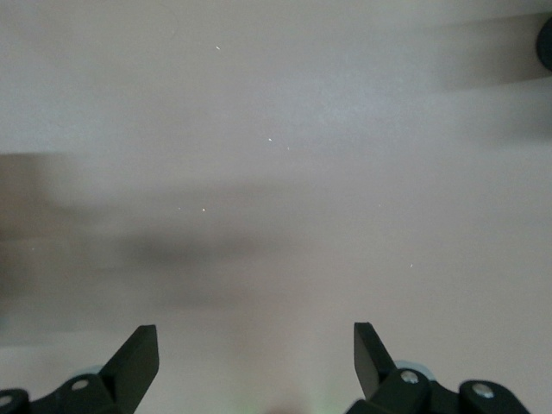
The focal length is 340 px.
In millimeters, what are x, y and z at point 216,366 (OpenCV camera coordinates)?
(-124, 317, 662)

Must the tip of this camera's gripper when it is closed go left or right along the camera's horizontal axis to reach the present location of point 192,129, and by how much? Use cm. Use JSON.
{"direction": "left", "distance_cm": 13.7}

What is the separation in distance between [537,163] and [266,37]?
50.1 cm

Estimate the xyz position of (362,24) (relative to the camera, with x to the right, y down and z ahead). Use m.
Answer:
(0.136, -0.295, 0.531)

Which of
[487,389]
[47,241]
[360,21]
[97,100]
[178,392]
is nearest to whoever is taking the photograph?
[487,389]

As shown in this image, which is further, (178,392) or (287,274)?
(178,392)

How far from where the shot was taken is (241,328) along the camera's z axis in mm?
643

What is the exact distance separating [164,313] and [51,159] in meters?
0.353

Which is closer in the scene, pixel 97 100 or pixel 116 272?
pixel 97 100

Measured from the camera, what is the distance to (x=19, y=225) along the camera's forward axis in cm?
62.8

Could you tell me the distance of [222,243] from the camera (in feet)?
2.013

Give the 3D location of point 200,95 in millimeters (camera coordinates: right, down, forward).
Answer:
(-132, -192, 566)

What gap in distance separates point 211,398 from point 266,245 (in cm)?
34.6

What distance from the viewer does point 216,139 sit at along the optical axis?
0.579m

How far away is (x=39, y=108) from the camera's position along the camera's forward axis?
584mm

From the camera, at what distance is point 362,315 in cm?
62.6

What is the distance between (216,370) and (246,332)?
10.6 centimetres

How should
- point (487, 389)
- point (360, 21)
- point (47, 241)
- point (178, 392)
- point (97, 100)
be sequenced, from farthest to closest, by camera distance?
point (178, 392), point (47, 241), point (97, 100), point (360, 21), point (487, 389)

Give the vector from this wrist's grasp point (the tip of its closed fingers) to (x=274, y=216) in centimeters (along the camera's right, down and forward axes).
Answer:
(0.5, -4.6, 43.5)

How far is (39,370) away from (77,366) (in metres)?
0.083

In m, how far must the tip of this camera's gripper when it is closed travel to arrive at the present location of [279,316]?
0.494

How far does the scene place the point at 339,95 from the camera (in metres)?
0.554

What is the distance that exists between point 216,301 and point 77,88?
0.454 m

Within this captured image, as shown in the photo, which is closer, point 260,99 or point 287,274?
point 260,99

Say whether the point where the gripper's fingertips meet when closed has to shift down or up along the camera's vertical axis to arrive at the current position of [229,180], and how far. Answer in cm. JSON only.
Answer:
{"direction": "up", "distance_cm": 10.9}

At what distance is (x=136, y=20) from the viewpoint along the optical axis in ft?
1.797

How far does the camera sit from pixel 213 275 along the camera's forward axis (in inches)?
24.66
